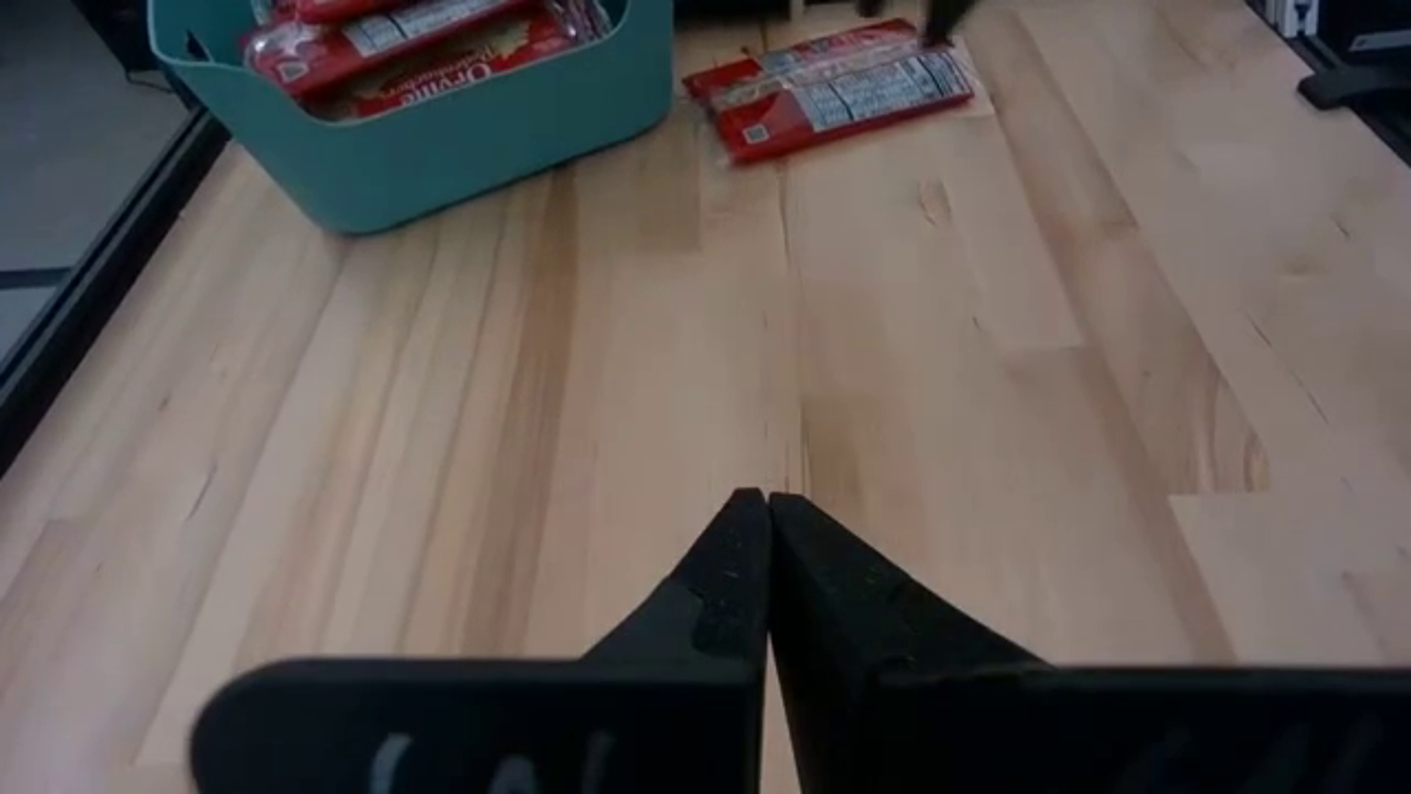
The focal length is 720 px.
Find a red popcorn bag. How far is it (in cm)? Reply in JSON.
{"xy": [825, 89], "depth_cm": 44.3}
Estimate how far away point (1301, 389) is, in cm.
29.6
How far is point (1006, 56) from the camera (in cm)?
46.8
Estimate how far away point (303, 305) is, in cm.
38.6
